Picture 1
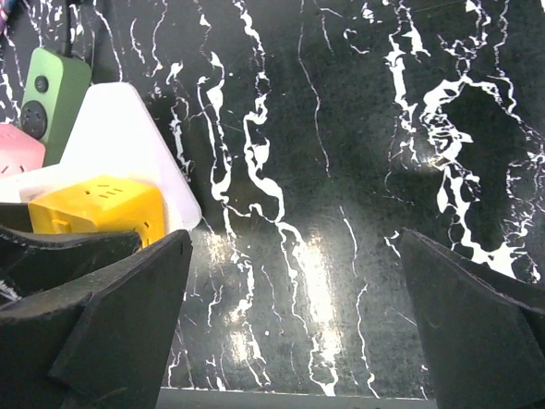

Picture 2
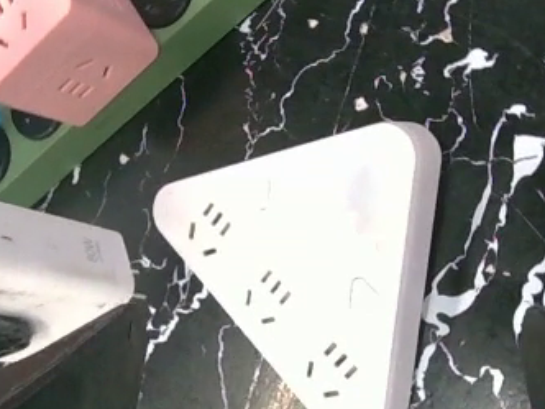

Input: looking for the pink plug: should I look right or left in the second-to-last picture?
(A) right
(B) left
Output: B
